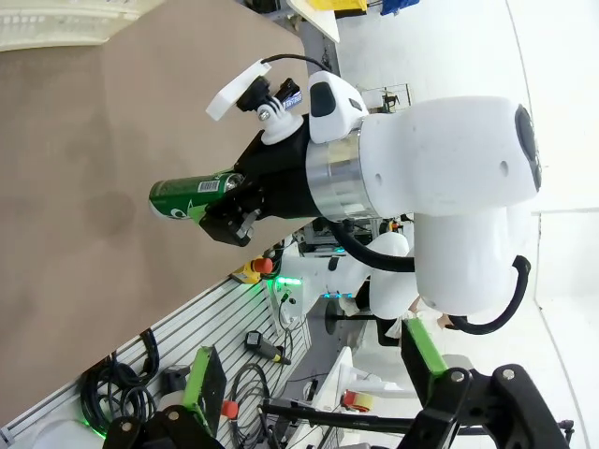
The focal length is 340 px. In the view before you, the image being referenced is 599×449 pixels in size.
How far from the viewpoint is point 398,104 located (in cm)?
254.8

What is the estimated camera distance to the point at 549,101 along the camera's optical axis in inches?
122.32

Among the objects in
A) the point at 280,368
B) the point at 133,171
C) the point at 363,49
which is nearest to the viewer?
the point at 133,171

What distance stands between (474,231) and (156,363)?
57.9cm

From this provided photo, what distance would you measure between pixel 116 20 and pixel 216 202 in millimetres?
259

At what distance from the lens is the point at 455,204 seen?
205 mm

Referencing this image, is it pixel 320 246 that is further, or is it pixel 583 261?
pixel 583 261

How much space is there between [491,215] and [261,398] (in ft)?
2.832

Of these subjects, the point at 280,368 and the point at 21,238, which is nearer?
the point at 21,238

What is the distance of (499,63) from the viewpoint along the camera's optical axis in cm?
325.8

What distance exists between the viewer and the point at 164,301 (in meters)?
0.471

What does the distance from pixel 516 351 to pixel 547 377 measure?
23.40 inches

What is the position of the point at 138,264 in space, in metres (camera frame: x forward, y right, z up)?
(0.428, -0.233, -0.030)

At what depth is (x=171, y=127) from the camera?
479 millimetres

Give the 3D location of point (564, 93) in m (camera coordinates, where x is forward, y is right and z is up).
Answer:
(2.963, 3.152, 1.830)

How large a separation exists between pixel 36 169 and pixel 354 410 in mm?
1273

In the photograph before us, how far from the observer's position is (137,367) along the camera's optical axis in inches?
21.11

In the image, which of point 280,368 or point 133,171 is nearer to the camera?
point 133,171

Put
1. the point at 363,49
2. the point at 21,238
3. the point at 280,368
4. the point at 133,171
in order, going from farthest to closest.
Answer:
the point at 363,49
the point at 280,368
the point at 133,171
the point at 21,238

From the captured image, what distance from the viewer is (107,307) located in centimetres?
37.6

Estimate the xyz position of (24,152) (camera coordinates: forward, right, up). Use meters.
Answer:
(0.265, -0.305, 0.098)

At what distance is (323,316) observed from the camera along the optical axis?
3501mm

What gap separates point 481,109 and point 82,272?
42.6 cm
